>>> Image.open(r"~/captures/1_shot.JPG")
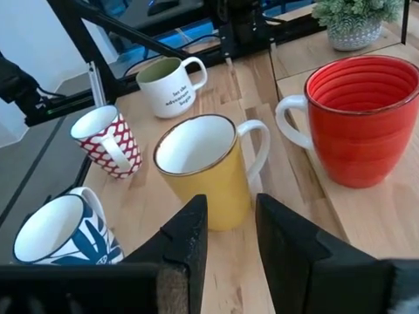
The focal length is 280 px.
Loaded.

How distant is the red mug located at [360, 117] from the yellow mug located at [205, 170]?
13.6 cm

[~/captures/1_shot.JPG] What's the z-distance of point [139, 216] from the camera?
41.3 cm

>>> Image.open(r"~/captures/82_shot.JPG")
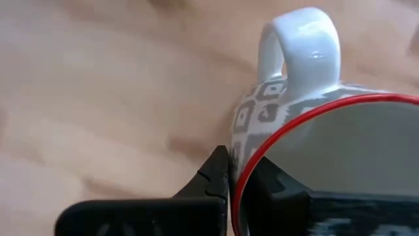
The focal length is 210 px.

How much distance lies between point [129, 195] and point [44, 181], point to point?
7.1 cm

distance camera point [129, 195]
18.4 cm

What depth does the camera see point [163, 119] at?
17.4 cm

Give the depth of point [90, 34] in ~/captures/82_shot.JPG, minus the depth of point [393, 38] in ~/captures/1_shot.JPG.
-37.2 cm

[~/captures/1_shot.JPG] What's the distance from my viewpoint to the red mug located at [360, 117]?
21.2 cm

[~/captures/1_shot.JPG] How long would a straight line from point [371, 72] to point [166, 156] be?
21.8 cm

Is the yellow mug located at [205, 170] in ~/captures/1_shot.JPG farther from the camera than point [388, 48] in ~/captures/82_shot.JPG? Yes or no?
yes

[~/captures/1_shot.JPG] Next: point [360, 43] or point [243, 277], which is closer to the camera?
point [243, 277]

